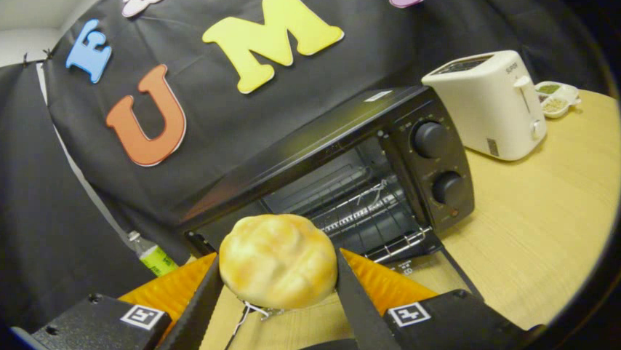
What's nearer the camera in this picture, the surface at (x=295, y=192) or the surface at (x=135, y=193)? Answer in a sentence.
The surface at (x=295, y=192) is nearer the lens.
Depth ordering question: the boxy black metal toaster oven at (x=361, y=166) in front of the surface at (x=326, y=312) relative to the camera? Reply YES or NO.
NO.
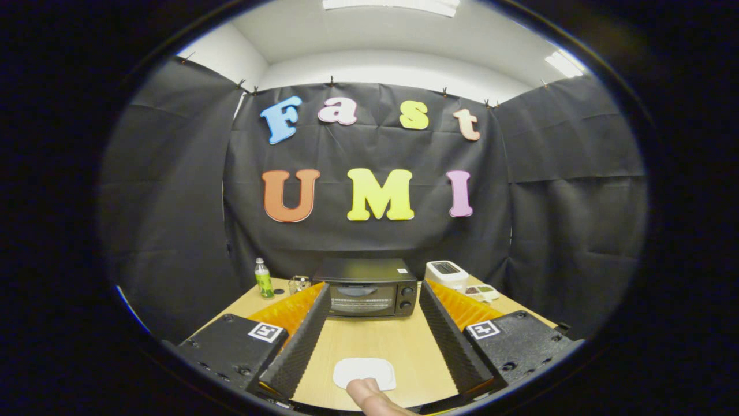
What's nearer the camera in this picture, the green bottle at (x=264, y=278) or the black toaster oven at (x=367, y=287)? Answer in a sentence.
The black toaster oven is nearer the lens.
Depth ordering question: the white toaster at (x=446, y=273) in front of the surface at (x=392, y=129) relative to the camera? Reply YES or NO.
YES.
